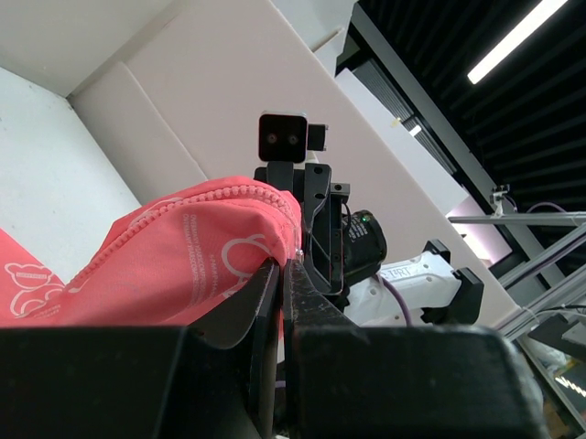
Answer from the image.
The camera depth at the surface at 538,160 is 131.4 in.
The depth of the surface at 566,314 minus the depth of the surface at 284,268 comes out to 25.5 in.
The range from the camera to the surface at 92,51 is 30.0 in.
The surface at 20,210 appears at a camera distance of 17.5 in.
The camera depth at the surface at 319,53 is 64.7 in.
